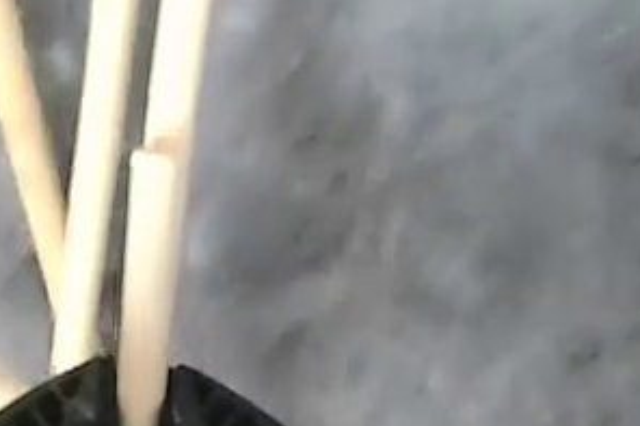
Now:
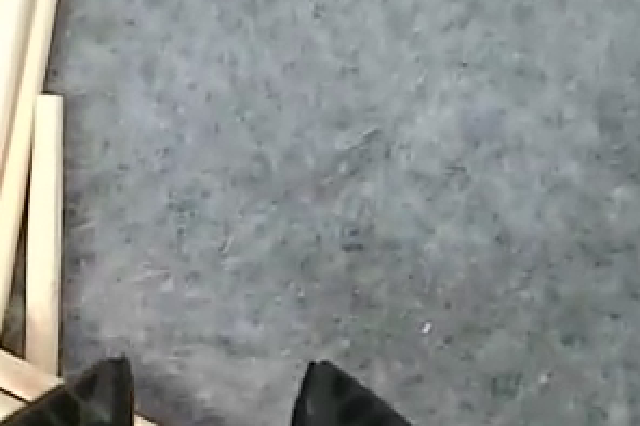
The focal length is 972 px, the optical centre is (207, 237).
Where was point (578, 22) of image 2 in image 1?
out of view
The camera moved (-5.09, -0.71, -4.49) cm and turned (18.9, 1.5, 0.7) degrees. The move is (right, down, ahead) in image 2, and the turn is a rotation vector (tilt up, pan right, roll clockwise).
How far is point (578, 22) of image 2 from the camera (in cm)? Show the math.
In image 1: out of view, so can't triangulate
Depth ≈ 17.0 cm
